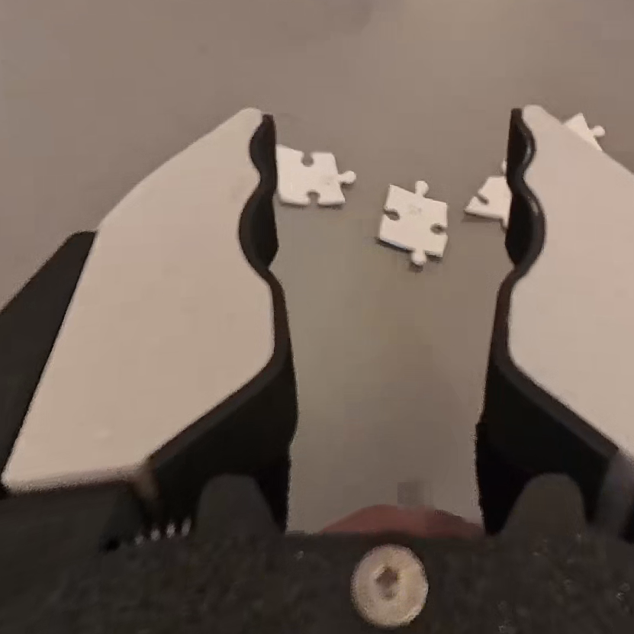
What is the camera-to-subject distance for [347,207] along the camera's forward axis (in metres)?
0.252

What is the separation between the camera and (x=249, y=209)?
97 mm

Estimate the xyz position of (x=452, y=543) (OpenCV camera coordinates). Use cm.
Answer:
(1.2, 1.8, 5.8)

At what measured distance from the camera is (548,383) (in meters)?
0.071

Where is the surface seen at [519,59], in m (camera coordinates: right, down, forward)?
(0.111, -0.140, 0.304)

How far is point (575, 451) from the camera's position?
0.068 m

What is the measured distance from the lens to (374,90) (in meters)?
0.282

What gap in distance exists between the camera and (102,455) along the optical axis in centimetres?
7.1

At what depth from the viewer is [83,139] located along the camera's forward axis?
0.822ft

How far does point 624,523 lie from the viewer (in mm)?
68

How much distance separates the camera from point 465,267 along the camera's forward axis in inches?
9.67
